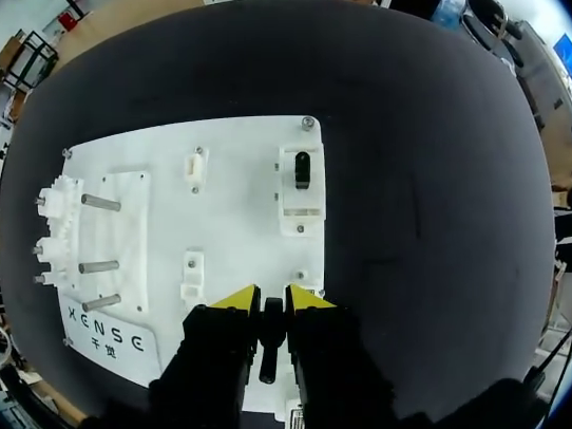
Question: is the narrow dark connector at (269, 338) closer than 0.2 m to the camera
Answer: Yes.

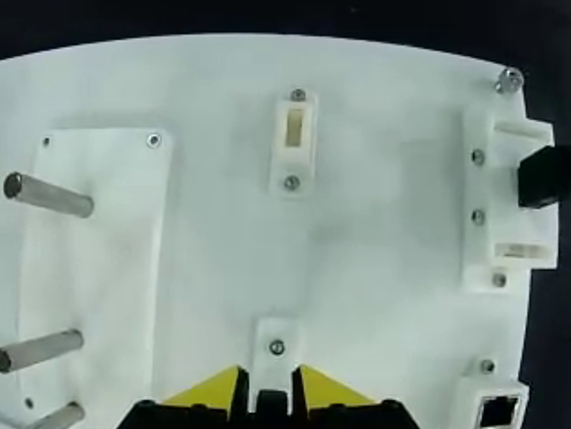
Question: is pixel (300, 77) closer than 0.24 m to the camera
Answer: Yes.

